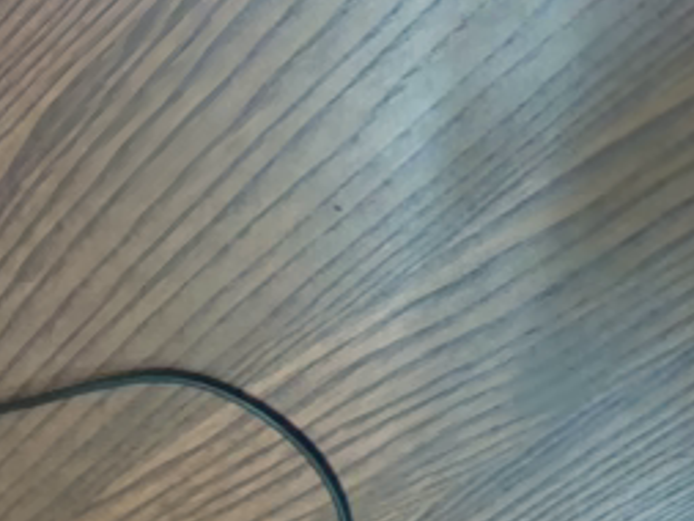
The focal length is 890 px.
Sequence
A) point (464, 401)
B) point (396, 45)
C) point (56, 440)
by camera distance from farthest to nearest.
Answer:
point (56, 440), point (464, 401), point (396, 45)

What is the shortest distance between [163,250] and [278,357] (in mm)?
55

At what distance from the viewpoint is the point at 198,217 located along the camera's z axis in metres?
0.31

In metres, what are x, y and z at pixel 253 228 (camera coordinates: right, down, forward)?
(-0.031, -0.010, 0.307)

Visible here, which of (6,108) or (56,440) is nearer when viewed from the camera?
(6,108)

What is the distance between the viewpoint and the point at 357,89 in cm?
28.7

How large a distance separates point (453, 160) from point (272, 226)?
0.07 m

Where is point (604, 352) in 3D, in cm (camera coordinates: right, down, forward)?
(8.5, 3.0, 28.6)

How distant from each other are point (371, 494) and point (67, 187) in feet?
0.51

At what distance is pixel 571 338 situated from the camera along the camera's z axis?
0.29 m

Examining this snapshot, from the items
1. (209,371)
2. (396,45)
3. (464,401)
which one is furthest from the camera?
(209,371)

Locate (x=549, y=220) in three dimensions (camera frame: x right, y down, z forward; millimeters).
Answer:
(65, -12, 281)

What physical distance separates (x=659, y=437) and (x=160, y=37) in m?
0.21

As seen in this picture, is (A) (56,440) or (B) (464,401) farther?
(A) (56,440)

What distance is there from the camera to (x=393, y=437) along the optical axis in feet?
1.03

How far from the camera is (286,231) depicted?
0.30 meters

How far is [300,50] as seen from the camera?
0.948 ft

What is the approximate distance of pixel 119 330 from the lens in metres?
0.33

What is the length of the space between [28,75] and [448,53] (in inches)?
5.68

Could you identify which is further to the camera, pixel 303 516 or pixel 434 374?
pixel 303 516

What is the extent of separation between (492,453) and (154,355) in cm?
12.7

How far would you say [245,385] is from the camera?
1.060 ft

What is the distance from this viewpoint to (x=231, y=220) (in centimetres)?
30.9
